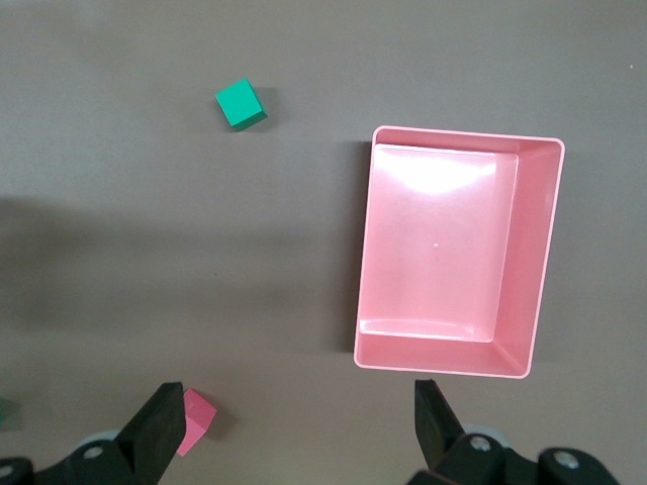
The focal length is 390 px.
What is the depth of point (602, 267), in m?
0.602
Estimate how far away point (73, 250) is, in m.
0.620
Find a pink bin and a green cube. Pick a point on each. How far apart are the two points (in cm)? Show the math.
Pink bin: at (461, 209), depth ≈ 59.3 cm
Green cube: at (239, 101), depth ≈ 53.1 cm
Difference across the image ≈ 35.4 cm
Depth difference = 59.3 − 53.1 = 6.2 cm
Distance = √(difference across the image² + depth difference²) = √(35.4² + 6.2²) = 35.9 cm
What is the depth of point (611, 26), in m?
0.547
